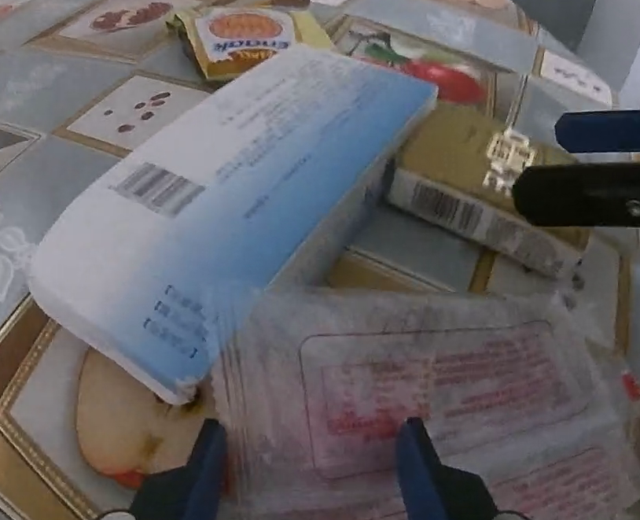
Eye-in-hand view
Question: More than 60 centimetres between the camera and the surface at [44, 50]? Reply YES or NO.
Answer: NO

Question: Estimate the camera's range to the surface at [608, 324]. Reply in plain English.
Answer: Depth: 15.9 centimetres.

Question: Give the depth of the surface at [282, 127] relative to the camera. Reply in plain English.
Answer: 16.1 centimetres from the camera.

